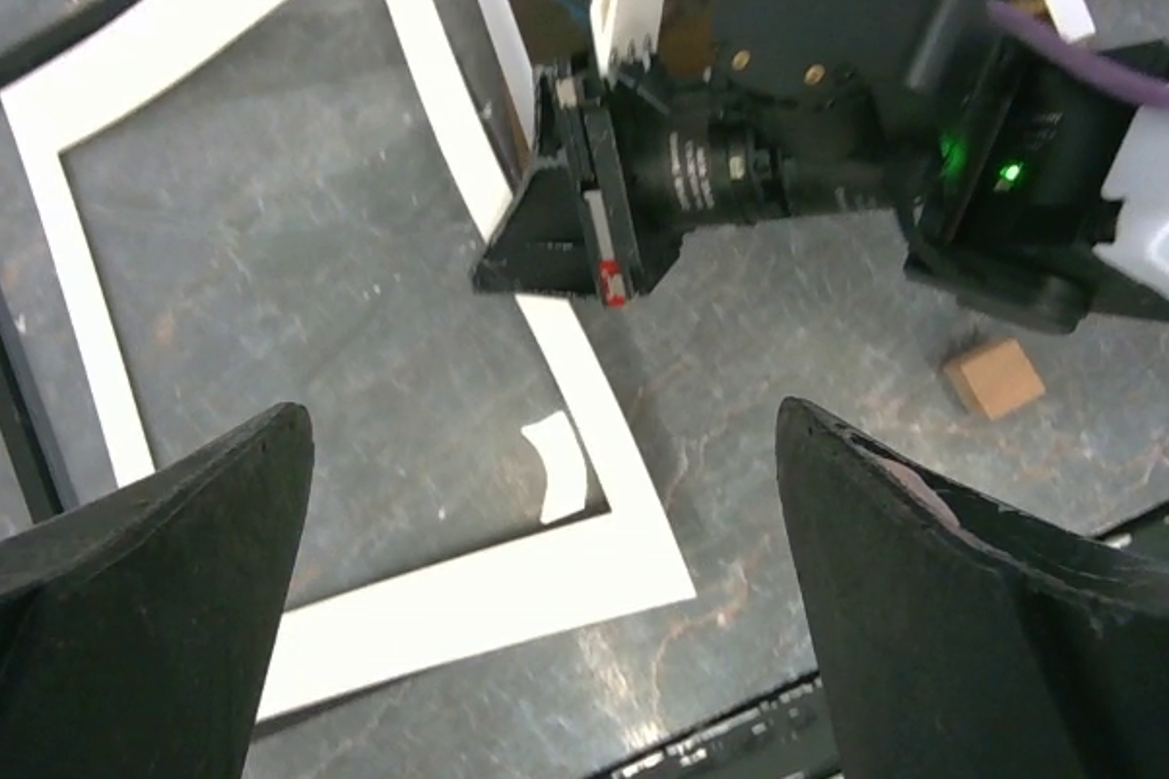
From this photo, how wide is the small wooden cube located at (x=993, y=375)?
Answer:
Just about 3.6 centimeters.
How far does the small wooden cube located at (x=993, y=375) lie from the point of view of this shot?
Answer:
40.4 centimeters.
